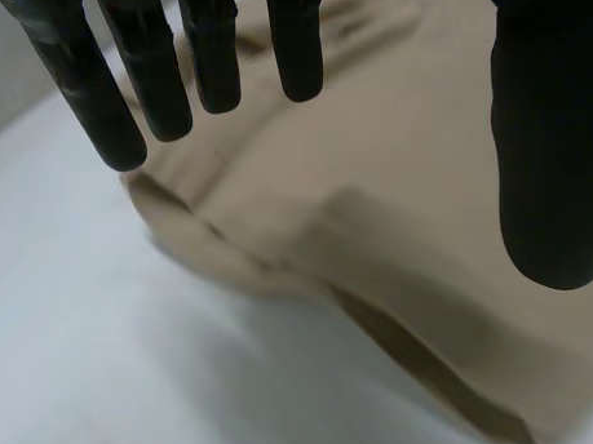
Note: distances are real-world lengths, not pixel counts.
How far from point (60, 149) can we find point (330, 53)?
0.310 metres

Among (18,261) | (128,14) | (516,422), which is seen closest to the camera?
(128,14)

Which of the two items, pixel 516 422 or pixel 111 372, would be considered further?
pixel 111 372

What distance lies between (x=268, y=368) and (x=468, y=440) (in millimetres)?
82

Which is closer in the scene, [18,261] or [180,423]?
[180,423]

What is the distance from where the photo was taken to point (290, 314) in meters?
0.220

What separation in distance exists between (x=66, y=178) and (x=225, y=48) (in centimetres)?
34.8

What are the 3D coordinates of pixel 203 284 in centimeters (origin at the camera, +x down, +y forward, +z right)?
(3.2, 25.7, -4.7)

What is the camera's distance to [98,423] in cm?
21.9

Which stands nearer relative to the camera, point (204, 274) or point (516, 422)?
point (516, 422)

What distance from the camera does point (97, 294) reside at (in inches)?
11.39

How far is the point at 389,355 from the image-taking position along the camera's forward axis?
0.186 metres

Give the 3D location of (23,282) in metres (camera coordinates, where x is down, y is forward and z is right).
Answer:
(0.041, 0.339, -0.183)

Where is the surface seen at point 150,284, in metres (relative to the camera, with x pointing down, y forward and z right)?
(0.034, 0.275, -0.079)

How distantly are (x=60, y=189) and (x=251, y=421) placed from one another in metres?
0.316

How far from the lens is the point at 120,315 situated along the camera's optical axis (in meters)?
0.267

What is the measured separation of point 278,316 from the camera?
222 mm

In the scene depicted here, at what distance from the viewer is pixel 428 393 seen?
171 mm

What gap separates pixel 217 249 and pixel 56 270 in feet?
0.443

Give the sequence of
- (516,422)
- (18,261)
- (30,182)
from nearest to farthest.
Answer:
1. (516,422)
2. (18,261)
3. (30,182)

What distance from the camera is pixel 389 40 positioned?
0.323m

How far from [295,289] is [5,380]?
17.0cm

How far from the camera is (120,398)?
22.4 centimetres
